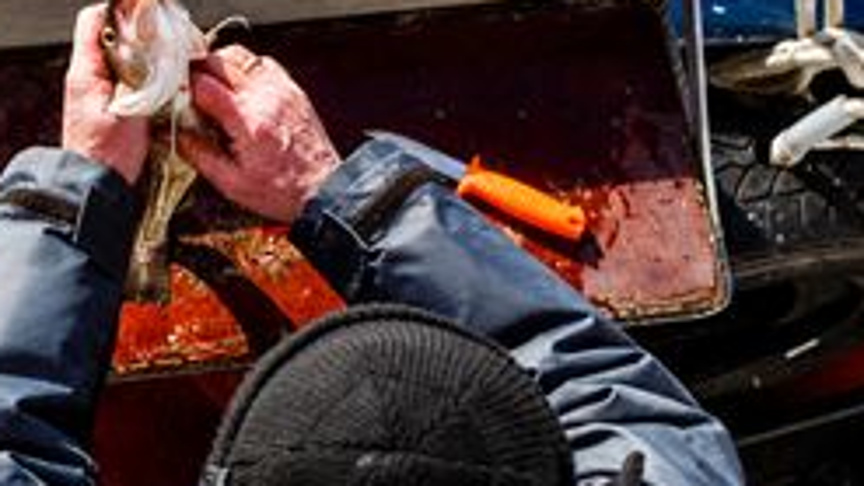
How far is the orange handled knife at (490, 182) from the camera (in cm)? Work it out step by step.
Edges: (371, 136), (587, 233)
True span across the view ≈ 33.1 cm
Span in pixels = √((587 - 371)² + (233 - 136)²) = 237 px
Focal length ≈ 1610 px
Depth = focal length × true span / span in pixels = 1610 × 33.1 / 237 = 224.9 cm
